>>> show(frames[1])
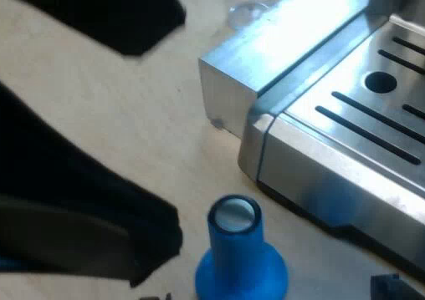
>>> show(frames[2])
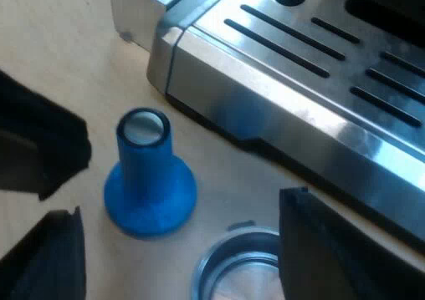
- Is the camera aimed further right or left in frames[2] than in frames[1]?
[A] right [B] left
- A
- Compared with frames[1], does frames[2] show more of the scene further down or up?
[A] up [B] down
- B
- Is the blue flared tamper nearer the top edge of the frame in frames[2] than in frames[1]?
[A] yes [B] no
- A
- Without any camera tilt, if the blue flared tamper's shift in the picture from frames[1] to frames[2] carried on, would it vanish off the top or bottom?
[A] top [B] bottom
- A
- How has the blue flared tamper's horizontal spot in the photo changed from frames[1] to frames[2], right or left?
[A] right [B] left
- B
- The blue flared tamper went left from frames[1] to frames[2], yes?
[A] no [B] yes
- B
